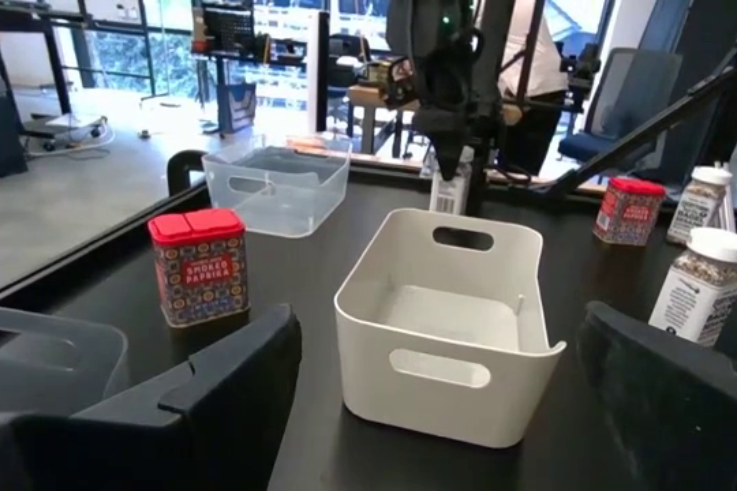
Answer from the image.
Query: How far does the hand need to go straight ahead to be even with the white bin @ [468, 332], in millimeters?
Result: Approx. 272 mm.
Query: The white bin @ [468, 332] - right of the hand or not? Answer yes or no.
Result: yes
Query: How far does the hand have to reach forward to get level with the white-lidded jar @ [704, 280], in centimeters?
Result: I'd say 24.1 cm.
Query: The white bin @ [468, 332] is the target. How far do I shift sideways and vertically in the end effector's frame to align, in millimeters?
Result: Move 56 mm right and 162 mm down.
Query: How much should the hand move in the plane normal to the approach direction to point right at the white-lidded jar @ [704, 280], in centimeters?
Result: You'd move 24.6 cm right and 9.4 cm down.
